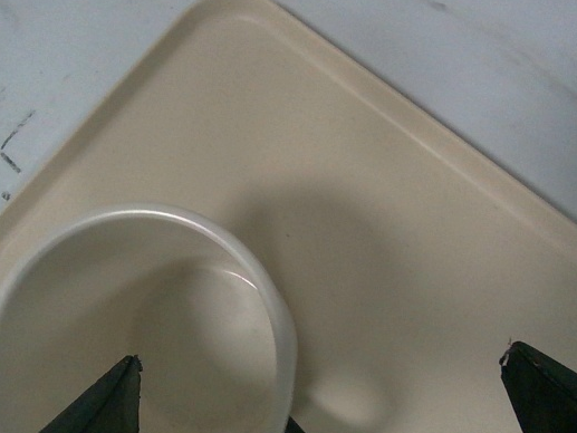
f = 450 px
* **lateral correction for the mug at (226, 347):** left
* **end effector to the mug at (226, 347) axial:** 84 millimeters
